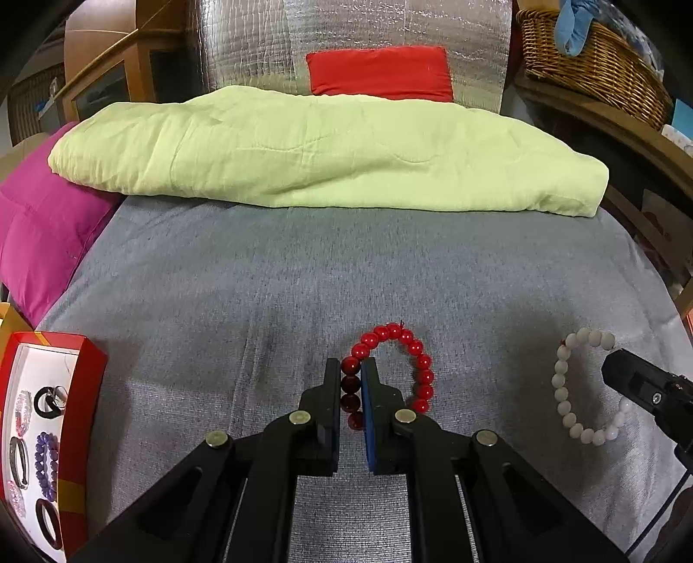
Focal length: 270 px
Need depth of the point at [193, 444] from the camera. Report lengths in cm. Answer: Roughly 12.1 cm
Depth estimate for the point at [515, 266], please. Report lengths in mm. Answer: Roughly 210 mm
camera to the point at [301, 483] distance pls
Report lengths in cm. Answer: Roughly 11.1 cm
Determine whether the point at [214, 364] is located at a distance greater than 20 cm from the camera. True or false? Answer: False
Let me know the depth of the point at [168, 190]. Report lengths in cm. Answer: Roughly 24.1 cm
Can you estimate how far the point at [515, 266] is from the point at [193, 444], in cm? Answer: Roughly 28.8 cm
